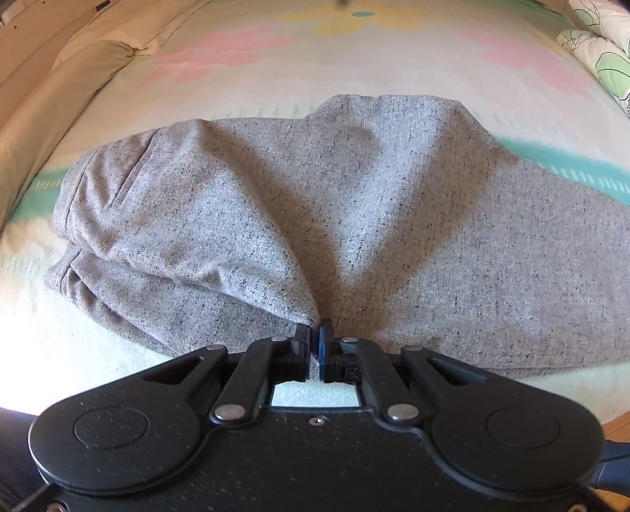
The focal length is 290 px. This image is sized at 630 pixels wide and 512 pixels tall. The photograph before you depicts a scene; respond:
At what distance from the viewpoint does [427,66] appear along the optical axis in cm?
32.1

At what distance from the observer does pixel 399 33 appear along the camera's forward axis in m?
0.382

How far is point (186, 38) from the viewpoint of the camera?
1.532 feet

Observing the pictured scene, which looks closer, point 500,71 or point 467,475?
point 467,475

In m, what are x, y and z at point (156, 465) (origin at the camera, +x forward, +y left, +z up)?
(0.040, 0.031, -0.039)

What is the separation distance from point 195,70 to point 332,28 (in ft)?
0.827

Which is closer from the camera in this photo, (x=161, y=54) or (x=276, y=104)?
(x=276, y=104)

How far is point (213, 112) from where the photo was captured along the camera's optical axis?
29.8 centimetres

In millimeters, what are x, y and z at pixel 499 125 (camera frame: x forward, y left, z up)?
(245, -191, 144)

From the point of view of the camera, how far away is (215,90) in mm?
326

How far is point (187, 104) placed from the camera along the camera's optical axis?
31.5 cm

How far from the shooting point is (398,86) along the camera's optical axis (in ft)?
0.941

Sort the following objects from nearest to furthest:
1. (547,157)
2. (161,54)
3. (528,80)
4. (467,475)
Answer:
(467,475) → (547,157) → (528,80) → (161,54)

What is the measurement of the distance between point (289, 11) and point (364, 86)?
1.364ft

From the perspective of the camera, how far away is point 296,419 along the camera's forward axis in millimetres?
58

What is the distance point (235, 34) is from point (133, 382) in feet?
2.003

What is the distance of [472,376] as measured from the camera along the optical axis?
0.243ft

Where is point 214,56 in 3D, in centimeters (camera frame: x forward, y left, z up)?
(38.8, 17.6, 34.5)

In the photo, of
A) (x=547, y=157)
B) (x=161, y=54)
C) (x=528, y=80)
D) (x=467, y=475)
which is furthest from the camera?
(x=161, y=54)

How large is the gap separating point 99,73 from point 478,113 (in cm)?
68.2

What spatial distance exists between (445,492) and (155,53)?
75.5 centimetres

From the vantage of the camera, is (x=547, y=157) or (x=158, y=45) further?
(x=158, y=45)

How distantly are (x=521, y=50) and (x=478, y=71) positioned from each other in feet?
0.789
